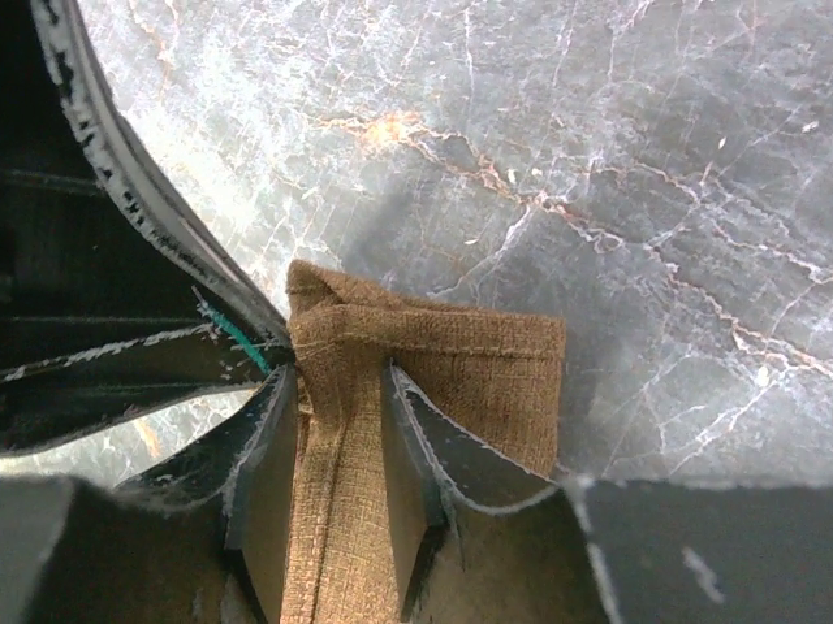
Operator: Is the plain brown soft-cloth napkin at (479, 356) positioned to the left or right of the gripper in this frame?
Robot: right
